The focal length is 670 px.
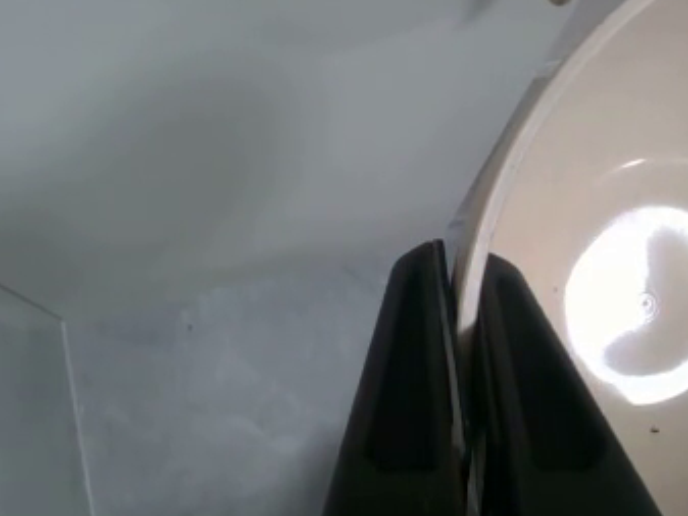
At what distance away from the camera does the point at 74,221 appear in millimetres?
495

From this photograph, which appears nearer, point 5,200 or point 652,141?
point 652,141

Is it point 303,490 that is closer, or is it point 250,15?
point 250,15

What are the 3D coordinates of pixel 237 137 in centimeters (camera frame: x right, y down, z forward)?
(-6.6, -7.5, 43.2)

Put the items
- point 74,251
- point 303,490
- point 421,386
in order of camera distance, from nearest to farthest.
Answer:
point 421,386, point 74,251, point 303,490

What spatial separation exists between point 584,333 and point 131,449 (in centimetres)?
65.8

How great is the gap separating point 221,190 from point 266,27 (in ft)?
0.608

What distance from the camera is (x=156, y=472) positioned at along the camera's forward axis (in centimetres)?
72.8

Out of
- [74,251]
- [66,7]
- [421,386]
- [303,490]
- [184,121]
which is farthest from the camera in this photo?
[303,490]

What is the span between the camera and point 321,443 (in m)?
0.751

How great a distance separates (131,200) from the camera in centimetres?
48.2

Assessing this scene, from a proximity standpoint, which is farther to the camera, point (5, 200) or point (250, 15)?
point (5, 200)

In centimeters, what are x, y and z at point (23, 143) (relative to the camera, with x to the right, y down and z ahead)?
(-17.5, -6.2, 38.7)

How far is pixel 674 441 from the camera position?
0.172m

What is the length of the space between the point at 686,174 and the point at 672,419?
0.067m

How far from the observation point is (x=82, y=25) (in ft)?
1.008

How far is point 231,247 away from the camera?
62.1 centimetres

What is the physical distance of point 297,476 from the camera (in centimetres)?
74.1

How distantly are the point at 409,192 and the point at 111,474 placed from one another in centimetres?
44.3

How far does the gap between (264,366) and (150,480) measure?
17.2 cm

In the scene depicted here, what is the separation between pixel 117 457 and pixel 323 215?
0.366m

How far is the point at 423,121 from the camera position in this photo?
46.5 cm

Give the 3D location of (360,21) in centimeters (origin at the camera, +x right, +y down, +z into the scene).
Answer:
(0.9, -11.9, 34.6)
